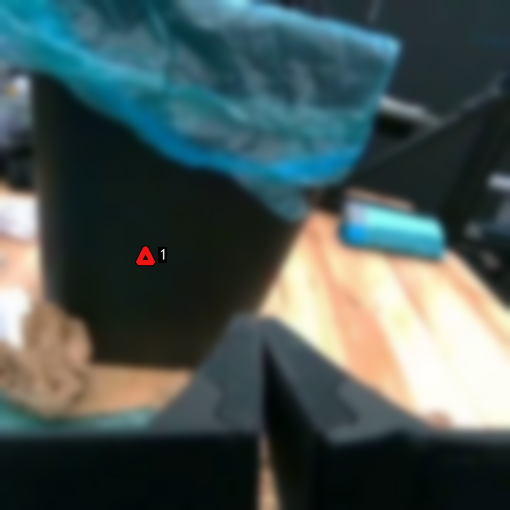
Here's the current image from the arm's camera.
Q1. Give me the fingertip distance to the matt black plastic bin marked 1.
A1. about 12.6 cm

